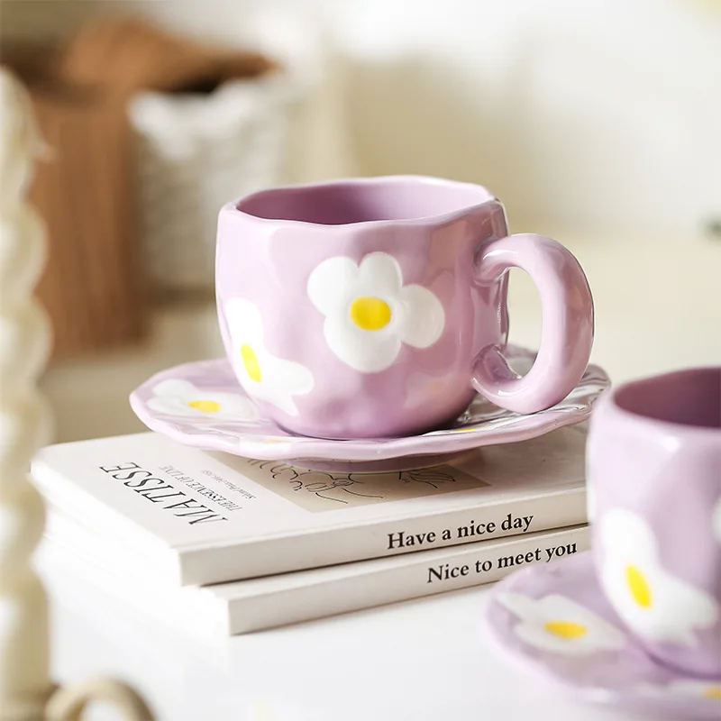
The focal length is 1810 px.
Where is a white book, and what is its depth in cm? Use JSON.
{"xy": [302, 507], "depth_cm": 52.3}
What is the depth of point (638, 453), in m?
0.425
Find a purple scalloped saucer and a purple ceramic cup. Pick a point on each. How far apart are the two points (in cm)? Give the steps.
Purple scalloped saucer: at (245, 433), depth ≈ 55.2 cm
Purple ceramic cup: at (389, 305), depth ≈ 53.1 cm
Gap across the image ≈ 5.8 cm
Depth gap = 55.2 - 53.1 = 2.1 cm
Straight-line distance = √(gap across the image² + depth gap²) = √(5.8² + 2.1²) = 6.2 cm
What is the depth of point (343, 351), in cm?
53.5
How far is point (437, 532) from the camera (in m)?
0.519
